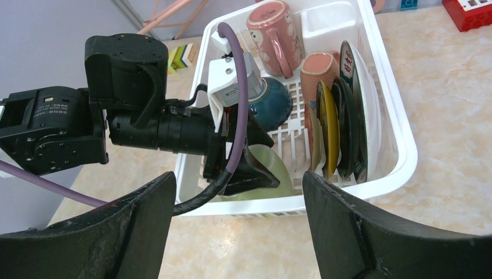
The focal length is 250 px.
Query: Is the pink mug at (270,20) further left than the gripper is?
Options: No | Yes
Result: No
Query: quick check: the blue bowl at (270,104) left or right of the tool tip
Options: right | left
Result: right
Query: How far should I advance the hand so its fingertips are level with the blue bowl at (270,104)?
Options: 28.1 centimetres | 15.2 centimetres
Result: 28.1 centimetres
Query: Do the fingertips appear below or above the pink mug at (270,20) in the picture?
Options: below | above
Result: below
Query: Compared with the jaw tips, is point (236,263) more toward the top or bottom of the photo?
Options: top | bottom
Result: bottom
